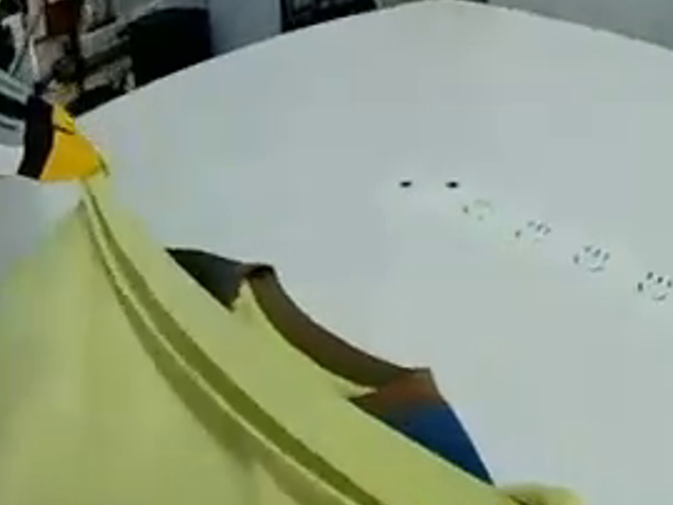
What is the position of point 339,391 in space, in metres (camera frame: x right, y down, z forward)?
(-0.001, 0.061, 0.231)

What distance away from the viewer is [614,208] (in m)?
0.323

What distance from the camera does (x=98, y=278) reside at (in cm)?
30.8

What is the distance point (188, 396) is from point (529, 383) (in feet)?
0.509

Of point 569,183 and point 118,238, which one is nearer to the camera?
point 118,238

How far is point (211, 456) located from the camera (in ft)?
0.668

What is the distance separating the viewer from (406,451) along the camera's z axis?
0.529ft

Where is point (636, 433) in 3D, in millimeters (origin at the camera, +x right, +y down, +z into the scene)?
(123, 79, 188)

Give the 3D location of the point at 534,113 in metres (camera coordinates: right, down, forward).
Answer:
(0.178, -0.133, 0.458)

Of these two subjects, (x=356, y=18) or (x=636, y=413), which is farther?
(x=356, y=18)

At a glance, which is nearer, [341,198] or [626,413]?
[626,413]

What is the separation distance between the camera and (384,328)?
263 mm

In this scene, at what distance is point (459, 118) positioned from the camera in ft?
1.513

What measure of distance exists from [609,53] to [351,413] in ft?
2.193

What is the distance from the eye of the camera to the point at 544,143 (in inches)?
16.08

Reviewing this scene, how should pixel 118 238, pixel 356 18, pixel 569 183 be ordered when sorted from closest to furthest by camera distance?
1. pixel 118 238
2. pixel 569 183
3. pixel 356 18

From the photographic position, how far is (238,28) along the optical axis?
2.189 m

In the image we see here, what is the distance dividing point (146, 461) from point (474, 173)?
290 millimetres

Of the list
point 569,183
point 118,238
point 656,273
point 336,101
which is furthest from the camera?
point 336,101

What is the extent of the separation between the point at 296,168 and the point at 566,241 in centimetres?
21.4

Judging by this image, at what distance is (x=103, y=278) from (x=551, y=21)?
2.651 feet

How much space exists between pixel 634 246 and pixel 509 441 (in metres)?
0.166

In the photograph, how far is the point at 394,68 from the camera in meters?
0.591
